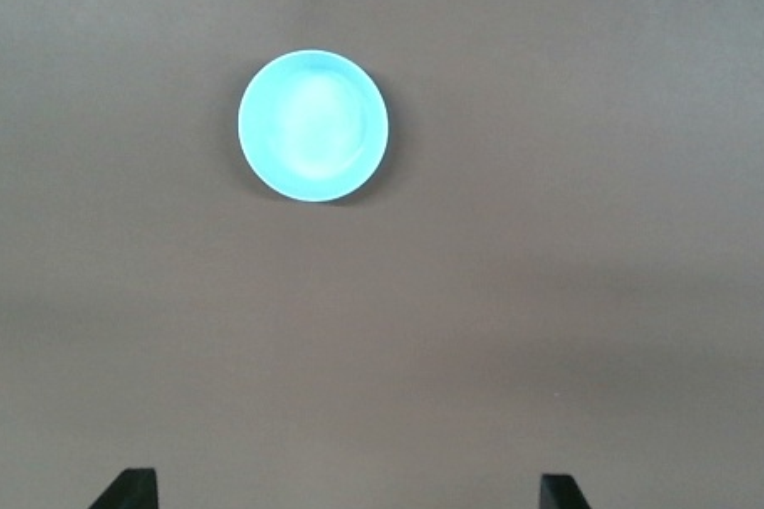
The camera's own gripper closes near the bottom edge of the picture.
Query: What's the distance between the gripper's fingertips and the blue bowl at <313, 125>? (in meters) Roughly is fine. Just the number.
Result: 0.43
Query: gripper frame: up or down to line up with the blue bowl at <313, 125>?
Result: up
